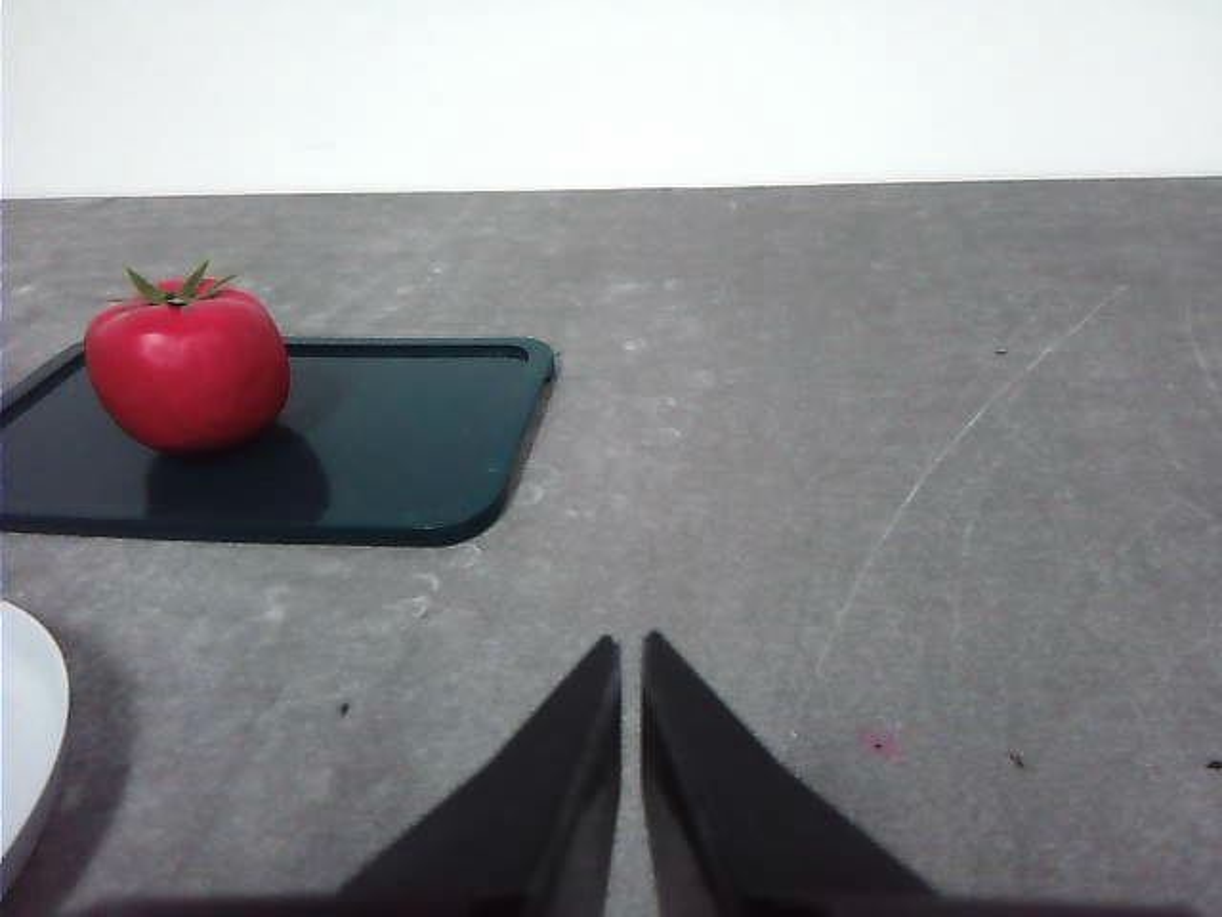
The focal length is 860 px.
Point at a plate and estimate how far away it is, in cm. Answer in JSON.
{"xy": [31, 660], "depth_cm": 27.2}
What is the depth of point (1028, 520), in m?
0.323
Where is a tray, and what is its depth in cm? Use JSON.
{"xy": [396, 440], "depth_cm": 38.4}
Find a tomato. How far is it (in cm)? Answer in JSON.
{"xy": [188, 358], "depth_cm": 34.0}
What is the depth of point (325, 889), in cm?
21.7
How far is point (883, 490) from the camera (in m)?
0.342
